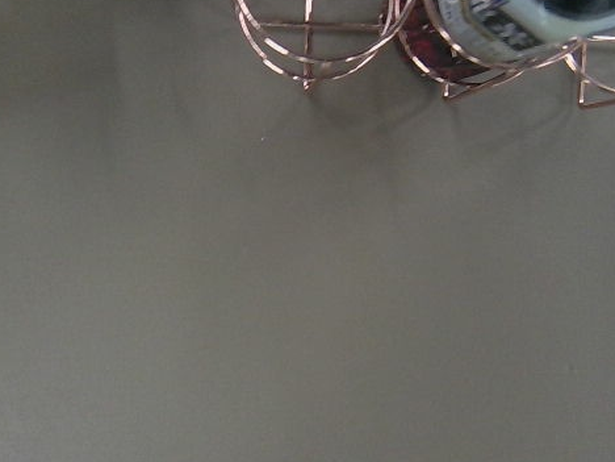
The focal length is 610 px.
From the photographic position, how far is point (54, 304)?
1.354 ft

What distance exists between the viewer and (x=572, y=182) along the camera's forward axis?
1.420ft

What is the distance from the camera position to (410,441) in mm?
436

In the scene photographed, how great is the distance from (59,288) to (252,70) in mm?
199

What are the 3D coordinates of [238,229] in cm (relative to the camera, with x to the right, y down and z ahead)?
(-4.7, -0.1, 41.8)

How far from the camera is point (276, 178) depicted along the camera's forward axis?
41.8 centimetres

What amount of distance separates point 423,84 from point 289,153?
0.337ft

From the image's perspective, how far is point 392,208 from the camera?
42.5 cm

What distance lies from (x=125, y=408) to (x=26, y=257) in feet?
0.41

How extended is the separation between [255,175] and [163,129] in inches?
2.73

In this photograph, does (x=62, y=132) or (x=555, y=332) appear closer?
(x=62, y=132)

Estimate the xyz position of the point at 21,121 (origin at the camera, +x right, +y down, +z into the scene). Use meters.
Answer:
(-0.192, -0.073, 0.403)

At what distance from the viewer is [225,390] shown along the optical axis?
42.5cm

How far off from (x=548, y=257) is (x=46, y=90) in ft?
1.19

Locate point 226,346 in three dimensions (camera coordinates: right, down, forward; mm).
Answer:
(-56, 81, 423)

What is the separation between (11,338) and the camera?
16.22 inches

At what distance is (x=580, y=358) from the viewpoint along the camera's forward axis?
0.44 meters

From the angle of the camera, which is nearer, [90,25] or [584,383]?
[90,25]

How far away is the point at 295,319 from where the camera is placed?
1.394ft

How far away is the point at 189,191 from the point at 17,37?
0.15 meters

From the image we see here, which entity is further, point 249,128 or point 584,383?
point 584,383
